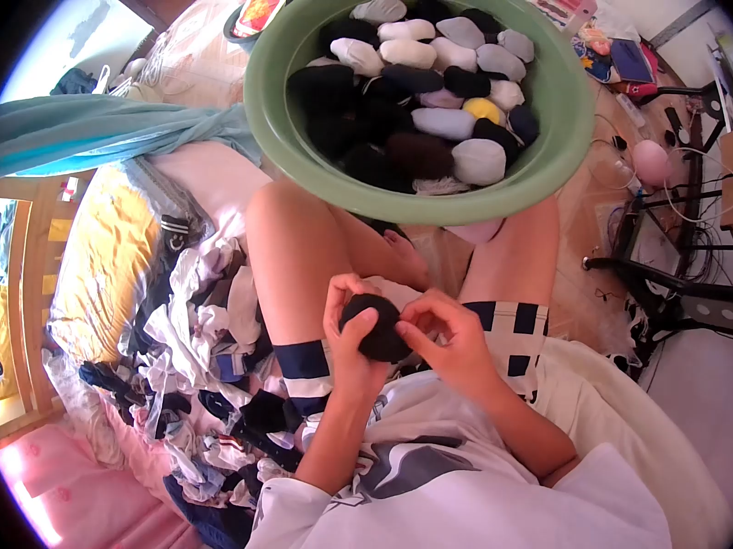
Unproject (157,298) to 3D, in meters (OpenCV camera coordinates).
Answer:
(-0.431, 0.045, 0.462)

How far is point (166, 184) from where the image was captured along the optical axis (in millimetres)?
502

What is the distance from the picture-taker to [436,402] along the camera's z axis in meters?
0.35

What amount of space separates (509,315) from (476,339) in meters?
0.15

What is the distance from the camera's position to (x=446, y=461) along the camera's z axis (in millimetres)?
269

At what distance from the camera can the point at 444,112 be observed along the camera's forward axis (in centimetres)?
34.3

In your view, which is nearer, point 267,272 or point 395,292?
point 267,272

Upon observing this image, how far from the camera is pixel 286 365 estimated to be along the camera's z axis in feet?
1.32

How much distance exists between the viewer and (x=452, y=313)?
268mm

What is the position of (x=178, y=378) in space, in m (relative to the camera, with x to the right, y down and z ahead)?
(-0.467, 0.246, 0.544)

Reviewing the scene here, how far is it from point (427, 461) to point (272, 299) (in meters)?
0.30

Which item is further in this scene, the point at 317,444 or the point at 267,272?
the point at 267,272

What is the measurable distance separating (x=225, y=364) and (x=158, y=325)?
0.17m

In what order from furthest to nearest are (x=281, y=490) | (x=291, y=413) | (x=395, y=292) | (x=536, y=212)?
(x=395, y=292), (x=291, y=413), (x=536, y=212), (x=281, y=490)

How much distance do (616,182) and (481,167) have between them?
0.97m

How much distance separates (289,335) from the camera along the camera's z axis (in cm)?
38.9

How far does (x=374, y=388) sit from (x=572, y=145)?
37.0cm

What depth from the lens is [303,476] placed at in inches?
12.17

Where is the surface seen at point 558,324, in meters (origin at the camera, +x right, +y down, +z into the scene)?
(0.692, 0.176, 0.840)

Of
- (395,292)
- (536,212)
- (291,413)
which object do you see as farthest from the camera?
(395,292)

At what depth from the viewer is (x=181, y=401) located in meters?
0.54

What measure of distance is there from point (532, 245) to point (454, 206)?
0.20 m

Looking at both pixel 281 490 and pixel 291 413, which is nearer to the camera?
pixel 281 490
